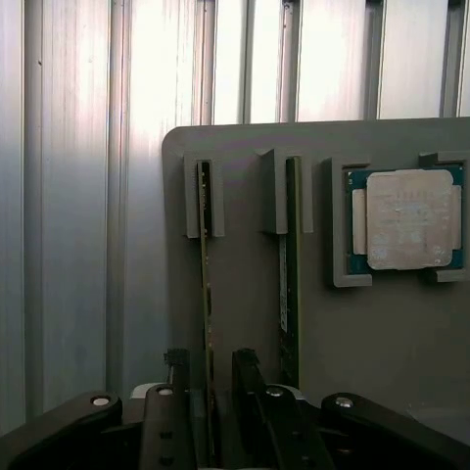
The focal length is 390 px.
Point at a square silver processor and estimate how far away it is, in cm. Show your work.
Pixel: (406, 212)
Edge pixels: (353, 219), (460, 219)
Span in pixels = 460 - 353 = 107 px
Real span ≈ 4.8 cm
Distance = focal length × real span / span in pixels = 390 × 4.8 / 107 = 17.5 cm
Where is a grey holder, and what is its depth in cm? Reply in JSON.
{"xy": [191, 159], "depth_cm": 15.6}
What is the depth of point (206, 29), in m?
0.182
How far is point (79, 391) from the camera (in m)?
0.189
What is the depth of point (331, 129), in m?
0.177
